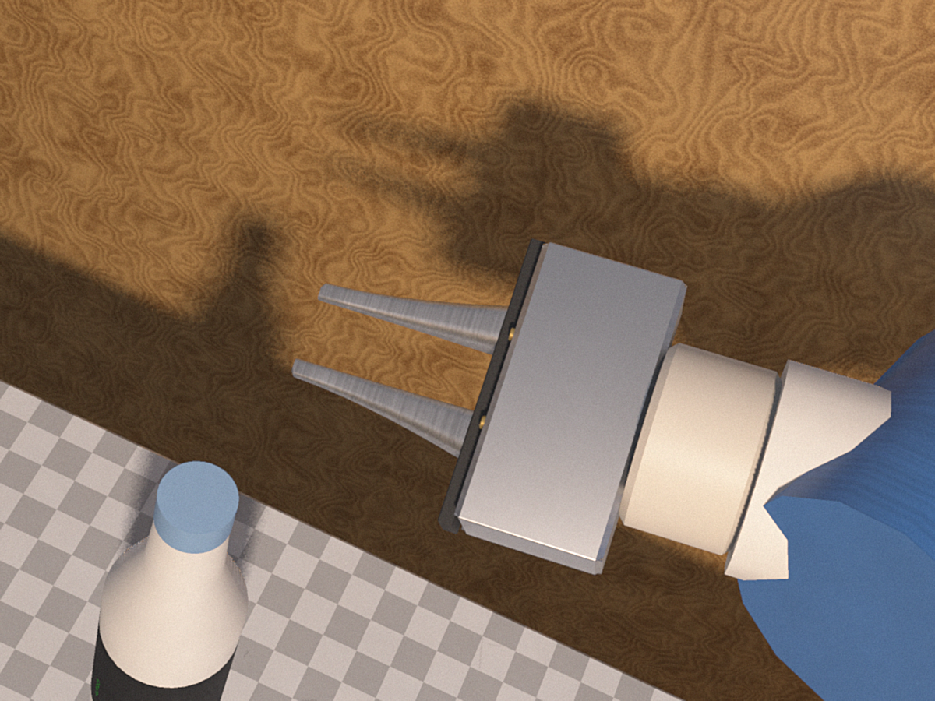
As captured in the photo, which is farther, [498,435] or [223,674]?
[223,674]

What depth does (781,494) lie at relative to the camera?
1.843 ft

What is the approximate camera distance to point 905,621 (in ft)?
1.808

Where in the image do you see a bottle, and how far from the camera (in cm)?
(174, 597), 65.9 cm

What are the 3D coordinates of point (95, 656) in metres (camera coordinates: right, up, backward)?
(-0.163, -0.134, -0.737)

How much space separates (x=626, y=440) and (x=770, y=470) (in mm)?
53

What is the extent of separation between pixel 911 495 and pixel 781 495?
0.142ft

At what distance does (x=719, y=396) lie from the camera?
0.582m

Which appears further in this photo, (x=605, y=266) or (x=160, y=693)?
(x=160, y=693)

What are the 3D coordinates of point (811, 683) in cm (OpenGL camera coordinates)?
(12.4, -12.0, -60.7)

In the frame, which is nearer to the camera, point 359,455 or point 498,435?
point 498,435

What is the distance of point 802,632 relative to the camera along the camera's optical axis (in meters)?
0.593

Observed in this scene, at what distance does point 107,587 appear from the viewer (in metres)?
0.689

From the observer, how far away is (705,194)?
35.17 inches

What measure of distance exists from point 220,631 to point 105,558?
185mm

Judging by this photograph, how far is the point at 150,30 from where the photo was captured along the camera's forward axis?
956 mm

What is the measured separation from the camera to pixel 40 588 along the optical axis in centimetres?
83.3

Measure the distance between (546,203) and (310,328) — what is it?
0.243m
